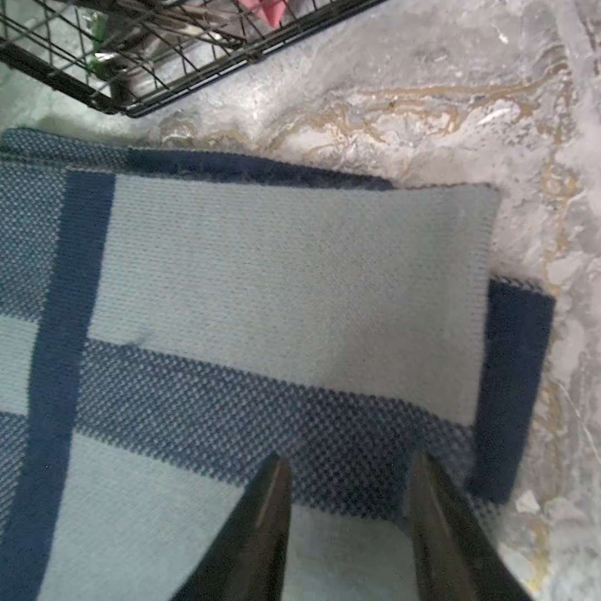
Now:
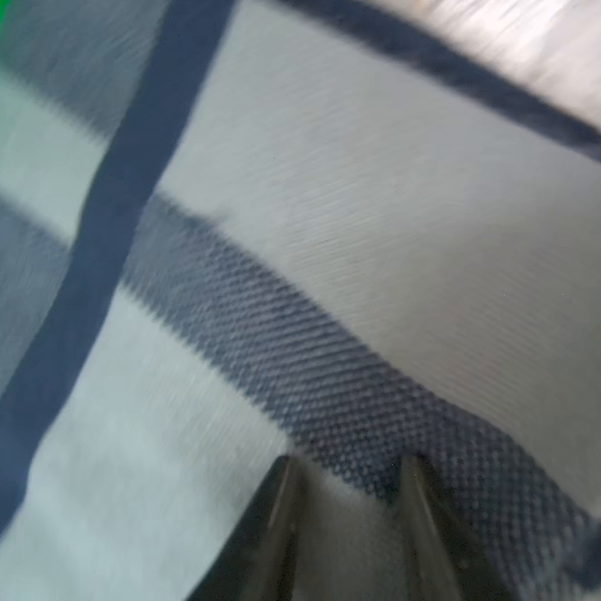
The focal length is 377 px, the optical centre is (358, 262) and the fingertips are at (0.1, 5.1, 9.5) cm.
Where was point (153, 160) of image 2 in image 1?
[79, 316]
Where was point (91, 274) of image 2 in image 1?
[49, 429]
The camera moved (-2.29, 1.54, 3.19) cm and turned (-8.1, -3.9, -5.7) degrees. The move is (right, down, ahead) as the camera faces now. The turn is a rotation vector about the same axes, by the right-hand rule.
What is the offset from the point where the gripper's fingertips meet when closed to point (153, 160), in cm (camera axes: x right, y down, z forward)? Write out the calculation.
Same point in image 1: (79, 316)
Lens distortion: small, but non-square pixels can throw off triangulation
Depth by eye ≈ 10.5 cm
Right of the camera ≈ -5.7 cm
Down from the camera ≈ -2.6 cm
Offset = (right, down, depth) - fingertips = (-5.7, -2.6, 10.5) - (0.1, 5.1, 9.5) = (-5.8, -7.7, 1.0) cm
If I closed now, would that point be between the fingertips? no
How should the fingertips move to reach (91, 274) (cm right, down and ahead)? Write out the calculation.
Same point in image 1: (49, 429)
Lens distortion: small, but non-square pixels can throw off triangulation
Depth by eye ≈ 10.8 cm
Right of the camera = (x - centre x) * depth / focal length = (91 - 358) * 10.8 / 377 = -7.6 cm
Down from the camera = (y - centre y) * depth / focal length = (274 - 262) * 10.8 / 377 = 0.3 cm
Offset = (right, down, depth) - fingertips = (-7.6, 0.3, 10.8) - (0.1, 5.1, 9.5) = (-7.7, -4.8, 1.3) cm
If I closed now, would that point be between the fingertips? no
